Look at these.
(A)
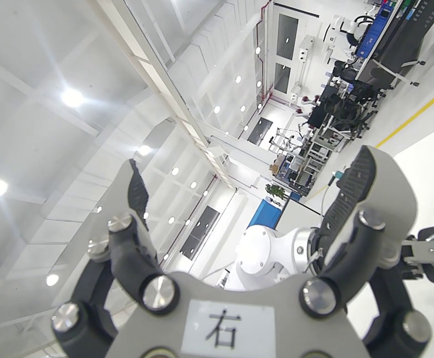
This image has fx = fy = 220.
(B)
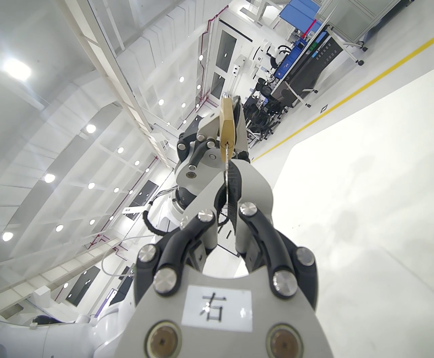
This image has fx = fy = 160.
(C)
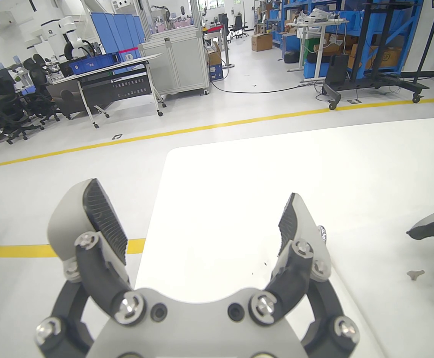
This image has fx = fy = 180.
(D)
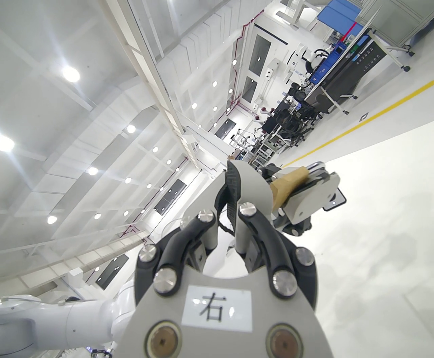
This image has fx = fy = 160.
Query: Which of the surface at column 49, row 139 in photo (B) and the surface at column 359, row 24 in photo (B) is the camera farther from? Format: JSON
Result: {"answer": "surface at column 49, row 139 in photo (B)"}
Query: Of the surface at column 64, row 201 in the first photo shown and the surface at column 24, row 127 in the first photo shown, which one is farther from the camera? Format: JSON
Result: {"answer": "surface at column 64, row 201 in the first photo shown"}
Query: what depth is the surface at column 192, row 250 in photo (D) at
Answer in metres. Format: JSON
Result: {"answer_m": 0.09}
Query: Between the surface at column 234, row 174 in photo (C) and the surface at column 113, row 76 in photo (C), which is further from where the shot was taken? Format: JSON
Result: {"answer": "surface at column 113, row 76 in photo (C)"}
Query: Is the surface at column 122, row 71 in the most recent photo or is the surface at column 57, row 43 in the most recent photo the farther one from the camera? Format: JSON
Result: {"answer": "surface at column 122, row 71 in the most recent photo"}
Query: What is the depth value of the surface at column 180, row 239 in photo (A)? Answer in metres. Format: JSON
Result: {"answer_m": 7.41}
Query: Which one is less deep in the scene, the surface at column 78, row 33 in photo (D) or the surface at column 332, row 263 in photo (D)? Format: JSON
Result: {"answer": "surface at column 332, row 263 in photo (D)"}
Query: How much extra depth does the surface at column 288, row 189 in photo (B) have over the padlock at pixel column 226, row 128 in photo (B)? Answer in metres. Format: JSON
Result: {"answer_m": 0.36}
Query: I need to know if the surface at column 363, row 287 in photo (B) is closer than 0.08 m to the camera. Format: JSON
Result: {"answer": false}
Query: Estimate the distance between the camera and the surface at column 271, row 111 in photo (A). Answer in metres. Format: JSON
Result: {"answer_m": 7.19}
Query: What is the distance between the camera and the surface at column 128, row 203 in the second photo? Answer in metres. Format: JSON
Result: {"answer_m": 6.88}
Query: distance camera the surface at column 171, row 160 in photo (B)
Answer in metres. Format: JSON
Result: {"answer_m": 7.36}
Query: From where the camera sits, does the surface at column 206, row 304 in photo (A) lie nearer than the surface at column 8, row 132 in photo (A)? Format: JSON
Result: {"answer": true}
